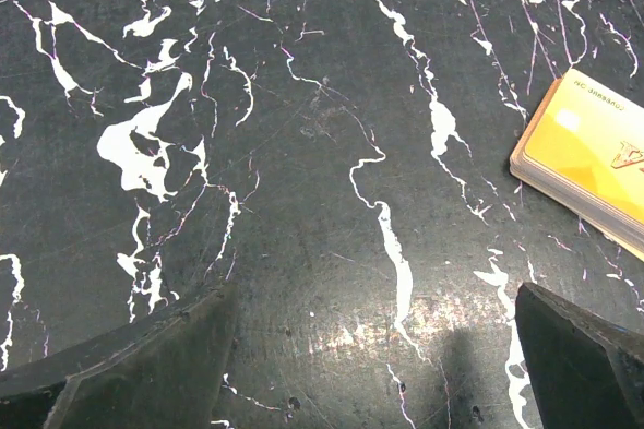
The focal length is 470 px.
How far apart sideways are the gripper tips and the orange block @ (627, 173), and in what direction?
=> Right by 0.104 m
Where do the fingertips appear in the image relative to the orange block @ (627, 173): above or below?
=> Below
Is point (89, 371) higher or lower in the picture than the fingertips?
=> Lower
